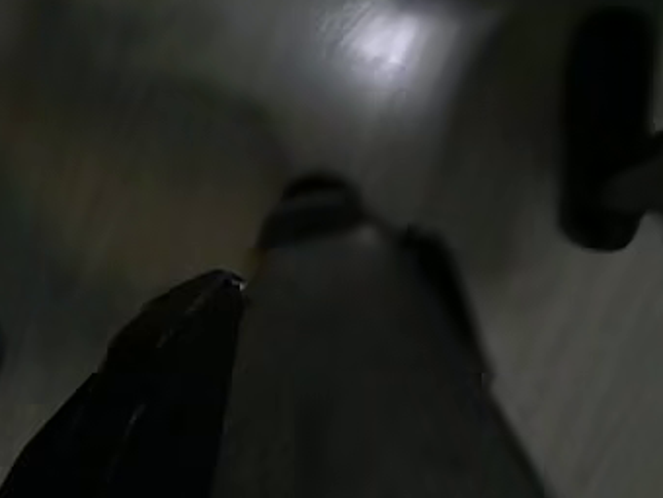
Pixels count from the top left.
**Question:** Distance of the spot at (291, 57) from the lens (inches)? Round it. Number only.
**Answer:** 22

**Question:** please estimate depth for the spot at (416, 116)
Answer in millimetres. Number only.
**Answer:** 595

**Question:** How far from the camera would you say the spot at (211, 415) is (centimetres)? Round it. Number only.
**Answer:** 10

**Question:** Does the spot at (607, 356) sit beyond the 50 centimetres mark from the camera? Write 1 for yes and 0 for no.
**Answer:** 1

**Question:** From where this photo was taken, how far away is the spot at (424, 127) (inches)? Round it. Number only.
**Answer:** 24

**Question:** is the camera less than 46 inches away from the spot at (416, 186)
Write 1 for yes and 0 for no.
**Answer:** 1

